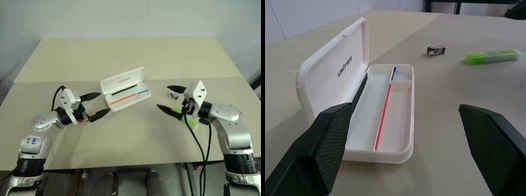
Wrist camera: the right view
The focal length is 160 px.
teleop here, will the lime-green marker at (494, 56) fit between the pads at 1 centimetre open?
A: Yes
B: No
B
In this picture, how far from the camera is the lime-green marker at (494, 56)?
A: 32.8 centimetres
B: 17.9 centimetres
A
Estimate the physical length of the lime-green marker at (494, 56) from the picture.
A: 12.2 centimetres
B: 6.4 centimetres
A
